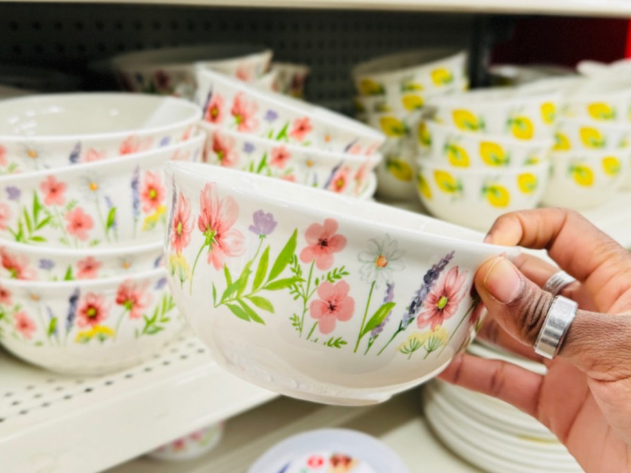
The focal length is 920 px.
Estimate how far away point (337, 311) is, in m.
0.364
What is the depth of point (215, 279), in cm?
37.3
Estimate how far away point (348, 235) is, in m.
0.352
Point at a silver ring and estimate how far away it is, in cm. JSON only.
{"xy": [555, 326], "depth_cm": 38.5}
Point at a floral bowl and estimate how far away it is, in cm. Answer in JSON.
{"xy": [319, 285], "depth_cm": 36.0}
